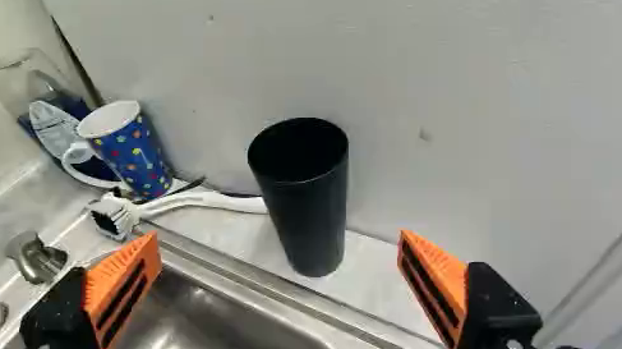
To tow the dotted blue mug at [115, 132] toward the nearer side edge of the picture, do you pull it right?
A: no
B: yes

A: no

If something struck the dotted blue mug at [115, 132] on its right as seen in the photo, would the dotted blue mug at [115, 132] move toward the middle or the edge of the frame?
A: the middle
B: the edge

B: the edge

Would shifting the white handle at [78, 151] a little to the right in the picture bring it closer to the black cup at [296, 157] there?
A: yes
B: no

A: yes

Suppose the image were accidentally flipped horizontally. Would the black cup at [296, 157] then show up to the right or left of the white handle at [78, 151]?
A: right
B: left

B: left

